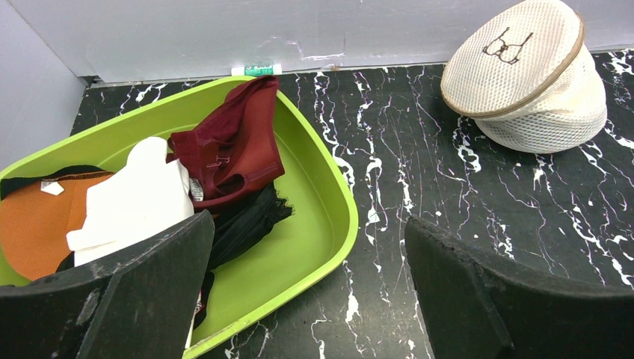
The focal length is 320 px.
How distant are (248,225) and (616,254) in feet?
1.348

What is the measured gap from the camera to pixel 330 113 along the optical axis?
475 mm

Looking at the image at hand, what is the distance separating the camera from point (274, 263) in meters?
0.367

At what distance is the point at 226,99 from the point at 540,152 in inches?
15.38

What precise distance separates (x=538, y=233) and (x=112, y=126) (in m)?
0.516

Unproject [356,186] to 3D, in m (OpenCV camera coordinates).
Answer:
(0.058, 0.005, 0.415)

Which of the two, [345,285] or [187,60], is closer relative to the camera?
[345,285]

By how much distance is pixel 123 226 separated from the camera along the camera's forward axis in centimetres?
30.6

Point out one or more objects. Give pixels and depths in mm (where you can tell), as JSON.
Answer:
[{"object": "maroon garment", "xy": [232, 149]}, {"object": "pouch", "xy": [522, 75], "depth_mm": 355}, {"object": "tray", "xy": [329, 186], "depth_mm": 351}]

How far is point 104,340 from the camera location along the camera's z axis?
7.3 cm

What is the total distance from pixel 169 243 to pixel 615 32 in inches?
28.37

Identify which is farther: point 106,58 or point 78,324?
point 106,58

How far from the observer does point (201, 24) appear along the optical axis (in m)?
0.466

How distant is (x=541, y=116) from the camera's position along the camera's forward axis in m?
0.366

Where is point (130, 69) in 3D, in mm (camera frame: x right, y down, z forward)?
(-296, -185, 524)

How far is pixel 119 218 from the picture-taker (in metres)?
0.310

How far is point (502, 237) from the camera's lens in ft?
1.233

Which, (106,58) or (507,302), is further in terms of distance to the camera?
(106,58)
